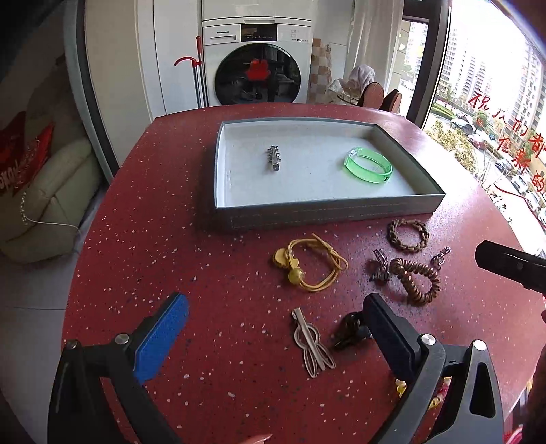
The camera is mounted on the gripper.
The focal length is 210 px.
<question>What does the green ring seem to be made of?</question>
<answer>Plastic</answer>
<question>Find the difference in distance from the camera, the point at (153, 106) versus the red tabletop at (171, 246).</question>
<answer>548 mm, approximately.</answer>
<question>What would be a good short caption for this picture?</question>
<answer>Hair accessories scattered around a tray</answer>
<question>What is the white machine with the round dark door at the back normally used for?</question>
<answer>It is normally used for washing clothes.</answer>
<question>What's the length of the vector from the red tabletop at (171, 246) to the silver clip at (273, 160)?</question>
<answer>Close to 171 mm.</answer>
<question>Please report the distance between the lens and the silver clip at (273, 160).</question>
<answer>That's 272 mm.</answer>
